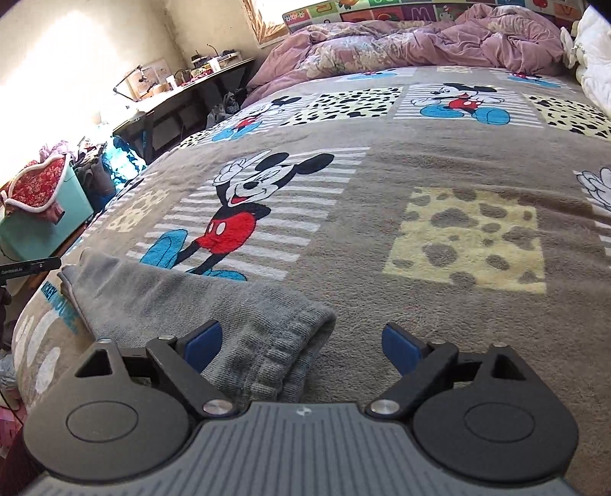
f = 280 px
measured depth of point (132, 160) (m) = 1.20
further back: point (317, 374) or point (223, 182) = point (223, 182)
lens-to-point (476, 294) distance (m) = 0.18
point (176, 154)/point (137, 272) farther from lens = point (176, 154)
